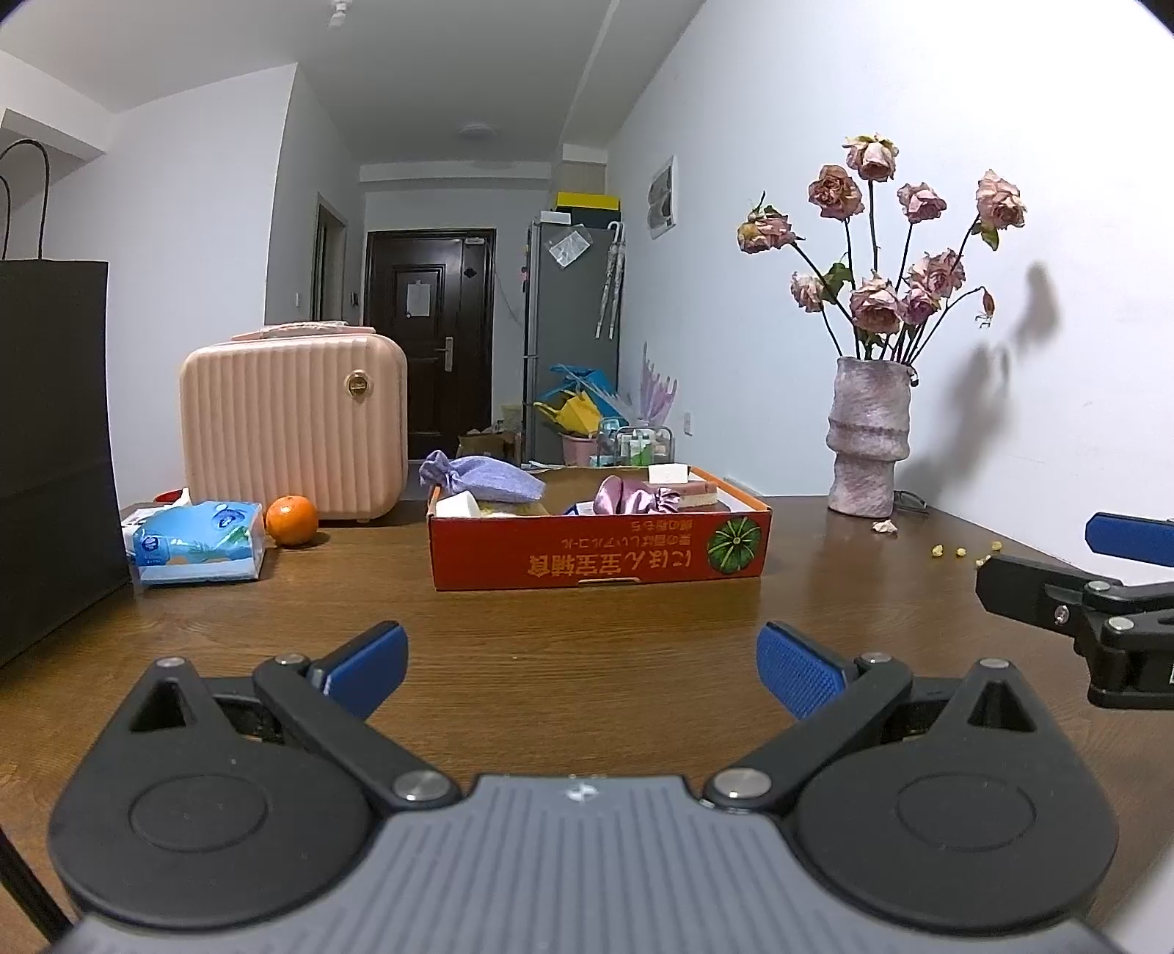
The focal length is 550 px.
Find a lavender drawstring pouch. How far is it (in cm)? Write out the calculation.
Location: (481, 475)
Edges: (420, 468), (545, 488)
Size in the image = sqrt((545 - 420)^2 + (488 - 468)^2) = 127 px
Physical size ≈ 13.4 cm
Distance = focal length * physical size / size in the image = 550 * 13.4 / 127 = 58.0 cm
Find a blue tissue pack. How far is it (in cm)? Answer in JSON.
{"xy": [198, 544], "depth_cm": 43.1}
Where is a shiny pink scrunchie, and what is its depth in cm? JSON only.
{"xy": [631, 498], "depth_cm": 51.9}
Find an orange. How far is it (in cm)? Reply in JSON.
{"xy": [291, 519], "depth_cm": 55.8}
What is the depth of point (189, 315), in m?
2.288
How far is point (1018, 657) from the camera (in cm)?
34.7
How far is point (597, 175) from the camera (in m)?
3.529
